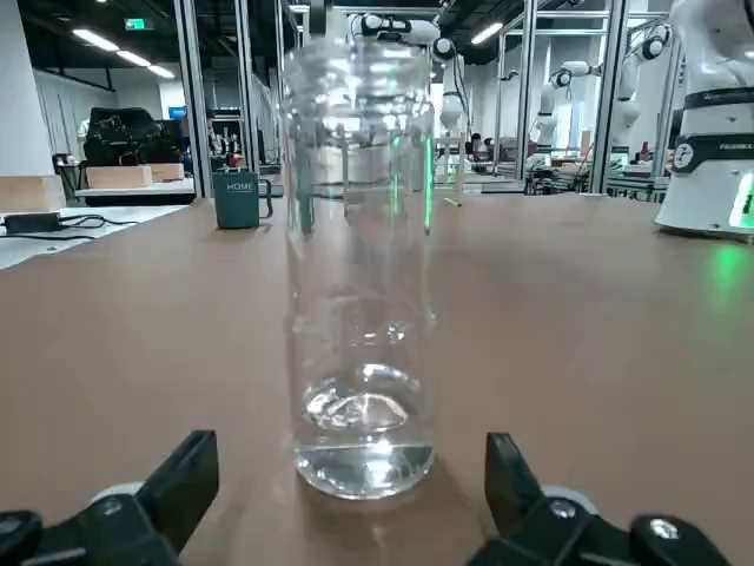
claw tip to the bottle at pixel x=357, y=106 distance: 11 centimeters
